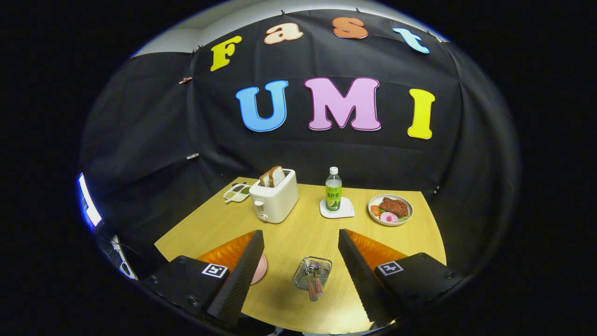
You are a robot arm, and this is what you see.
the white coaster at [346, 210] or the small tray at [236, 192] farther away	The small tray.
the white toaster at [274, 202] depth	52.5 cm.
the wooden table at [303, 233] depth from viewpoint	51.8 cm.
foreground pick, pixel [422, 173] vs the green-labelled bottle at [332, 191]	The green-labelled bottle at [332, 191].
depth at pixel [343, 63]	49.2 cm.
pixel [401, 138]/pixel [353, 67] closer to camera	Pixel [353, 67].
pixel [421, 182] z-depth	68.0 cm.
